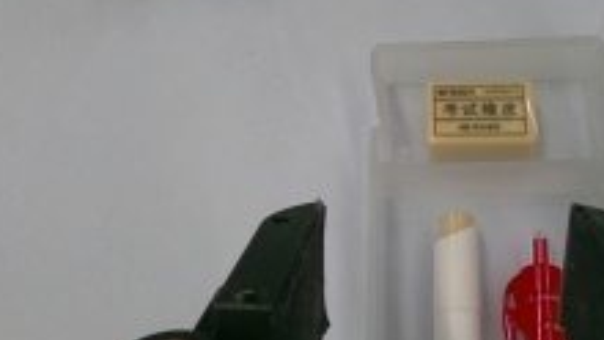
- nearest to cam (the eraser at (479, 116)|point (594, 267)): Point (594, 267)
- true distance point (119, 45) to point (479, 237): 14.7 centimetres
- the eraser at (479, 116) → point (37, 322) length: 14.5 centimetres
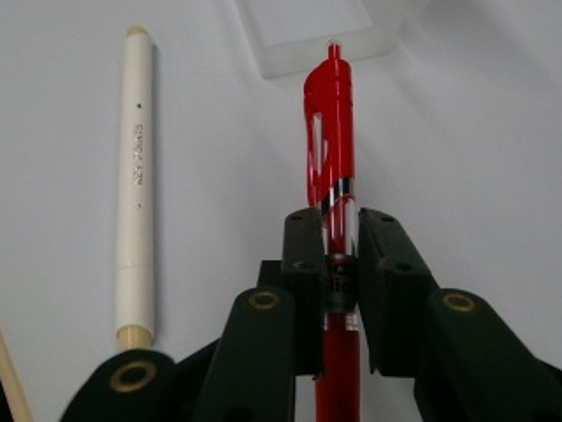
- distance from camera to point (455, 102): 18.2 centimetres
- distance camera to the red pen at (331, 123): 9.8 centimetres
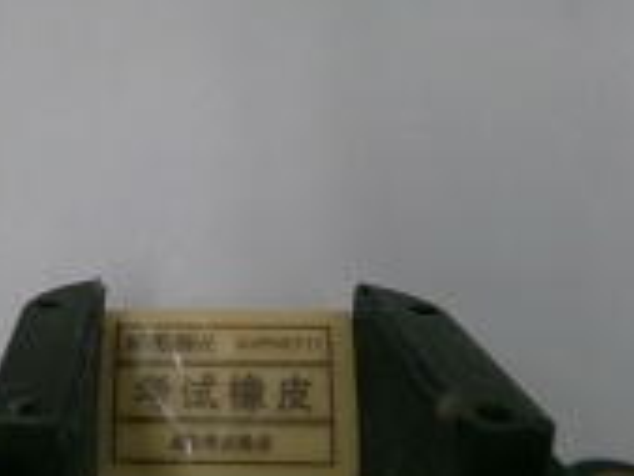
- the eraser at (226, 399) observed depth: 8.4 centimetres
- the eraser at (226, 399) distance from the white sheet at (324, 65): 6.8 centimetres
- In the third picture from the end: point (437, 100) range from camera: 18.0 centimetres
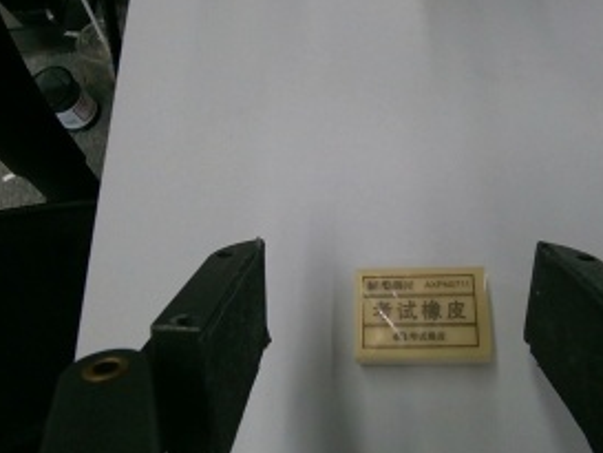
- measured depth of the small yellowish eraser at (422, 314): 11.3 centimetres
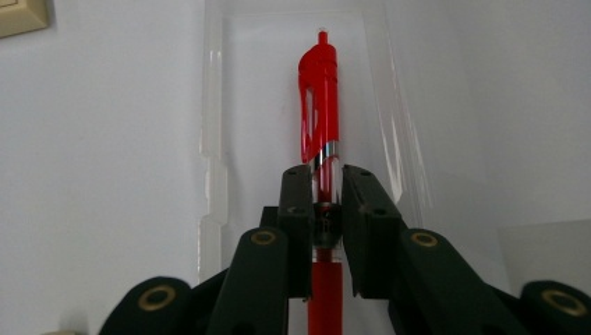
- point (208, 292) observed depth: 6.2 centimetres
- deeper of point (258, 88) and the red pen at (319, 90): Point (258, 88)
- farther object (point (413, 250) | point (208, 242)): Point (208, 242)
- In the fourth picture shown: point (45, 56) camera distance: 111.1 centimetres
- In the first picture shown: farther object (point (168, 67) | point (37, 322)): Point (168, 67)
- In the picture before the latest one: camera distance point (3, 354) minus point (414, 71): 9.7 centimetres
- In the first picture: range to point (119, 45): 23.0 centimetres
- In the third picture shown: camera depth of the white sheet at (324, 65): 13.5 centimetres
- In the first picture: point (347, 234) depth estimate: 18.0 centimetres
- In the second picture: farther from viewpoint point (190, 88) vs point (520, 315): Point (190, 88)
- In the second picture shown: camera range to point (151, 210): 15.6 centimetres
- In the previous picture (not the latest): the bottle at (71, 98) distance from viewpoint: 96.2 centimetres
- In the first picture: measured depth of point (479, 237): 17.1 centimetres
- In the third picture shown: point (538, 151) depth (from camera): 13.3 centimetres
